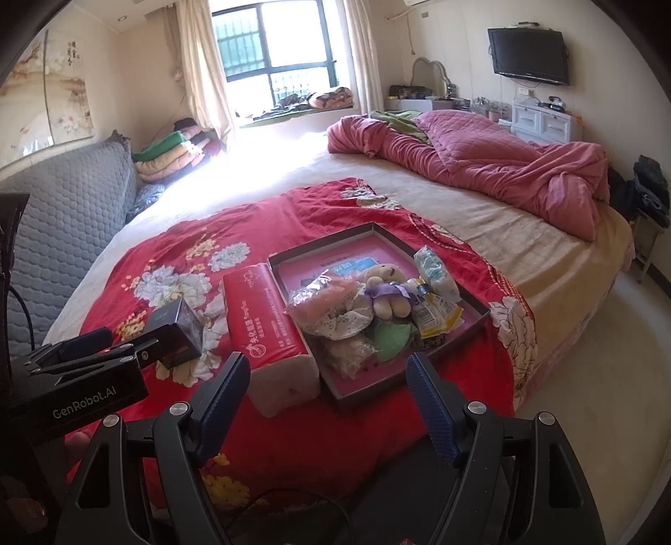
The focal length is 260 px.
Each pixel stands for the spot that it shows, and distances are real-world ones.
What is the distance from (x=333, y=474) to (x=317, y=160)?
121.7 centimetres

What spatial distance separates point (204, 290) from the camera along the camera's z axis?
1.526ft

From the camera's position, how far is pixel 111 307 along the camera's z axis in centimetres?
46.8

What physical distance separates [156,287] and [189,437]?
1.929 ft

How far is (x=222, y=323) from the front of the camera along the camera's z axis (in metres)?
0.39

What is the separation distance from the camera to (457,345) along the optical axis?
285 millimetres

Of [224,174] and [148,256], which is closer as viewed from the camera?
[148,256]

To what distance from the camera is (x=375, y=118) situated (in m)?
1.06

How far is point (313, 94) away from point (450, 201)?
298.1 cm

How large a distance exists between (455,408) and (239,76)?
3.94 meters

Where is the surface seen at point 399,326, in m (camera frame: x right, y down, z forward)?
(0.077, 0.044, 0.284)

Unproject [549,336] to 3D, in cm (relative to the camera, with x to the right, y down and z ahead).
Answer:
(36.3, 8.1, 31.0)

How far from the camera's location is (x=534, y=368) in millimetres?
308

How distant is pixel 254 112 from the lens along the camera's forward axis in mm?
2728

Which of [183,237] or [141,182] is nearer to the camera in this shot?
[183,237]

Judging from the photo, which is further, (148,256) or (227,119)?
(227,119)

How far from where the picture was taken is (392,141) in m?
0.91

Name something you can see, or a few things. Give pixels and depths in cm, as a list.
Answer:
- crumpled pink quilt [482, 168]: 62.2 cm
- cream teddy bear [384, 289]: 28.4 cm
- floral cloth [342, 321]: 28.8 cm
- red tissue pack [264, 310]: 28.1 cm
- pink cloth roll [319, 302]: 27.8 cm
- small dark carton [176, 331]: 32.2 cm
